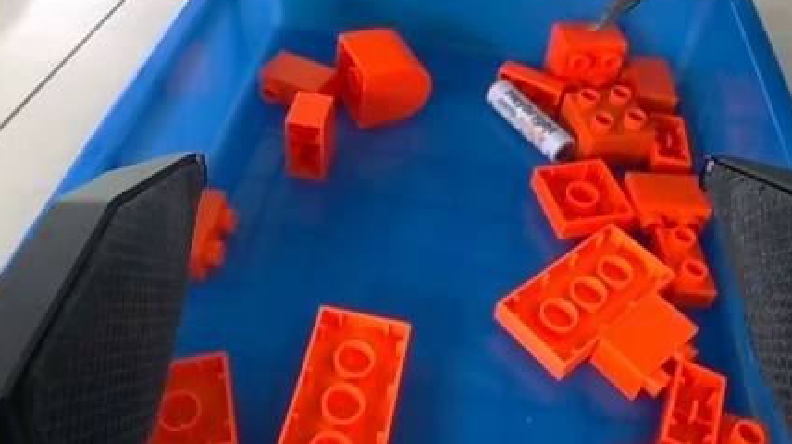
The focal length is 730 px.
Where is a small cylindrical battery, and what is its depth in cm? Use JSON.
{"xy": [526, 119], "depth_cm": 30.8}
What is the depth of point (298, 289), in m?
0.253
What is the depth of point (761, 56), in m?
0.281
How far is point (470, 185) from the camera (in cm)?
29.3
